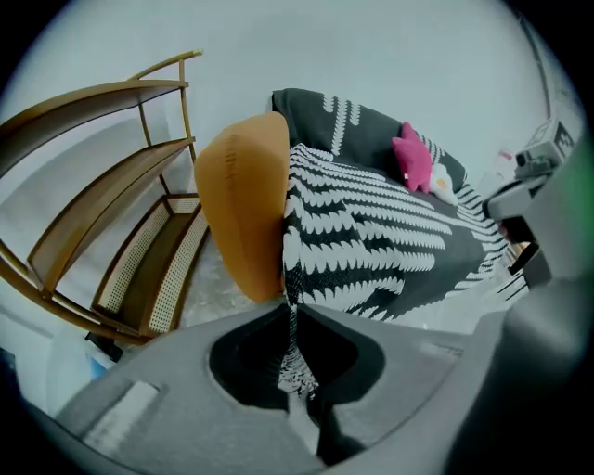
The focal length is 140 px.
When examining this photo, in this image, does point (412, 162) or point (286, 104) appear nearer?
point (286, 104)

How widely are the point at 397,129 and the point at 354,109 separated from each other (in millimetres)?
273

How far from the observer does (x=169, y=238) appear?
565 mm

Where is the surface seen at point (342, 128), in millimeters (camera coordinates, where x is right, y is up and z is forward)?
(215, 483, 528)

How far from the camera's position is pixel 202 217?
60.1 centimetres

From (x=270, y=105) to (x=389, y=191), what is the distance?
0.636 meters

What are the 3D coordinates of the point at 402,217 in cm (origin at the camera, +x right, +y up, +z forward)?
(30.1, 4.8, 33.7)

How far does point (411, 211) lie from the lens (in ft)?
1.222

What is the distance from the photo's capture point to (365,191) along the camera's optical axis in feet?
1.310

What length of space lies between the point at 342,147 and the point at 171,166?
2.831 ft

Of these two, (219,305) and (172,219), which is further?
(172,219)

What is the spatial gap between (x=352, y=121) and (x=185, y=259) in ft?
3.065

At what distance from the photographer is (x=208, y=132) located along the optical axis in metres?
0.548

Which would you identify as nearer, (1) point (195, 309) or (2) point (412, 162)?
(1) point (195, 309)

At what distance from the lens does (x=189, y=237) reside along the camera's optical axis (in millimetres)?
502

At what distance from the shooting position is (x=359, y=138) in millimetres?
555

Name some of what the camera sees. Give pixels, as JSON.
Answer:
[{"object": "orange armrest", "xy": [242, 209]}, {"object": "white wall", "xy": [391, 56]}, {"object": "curved wooden shelf rack", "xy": [111, 185]}]

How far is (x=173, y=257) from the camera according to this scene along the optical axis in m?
0.395
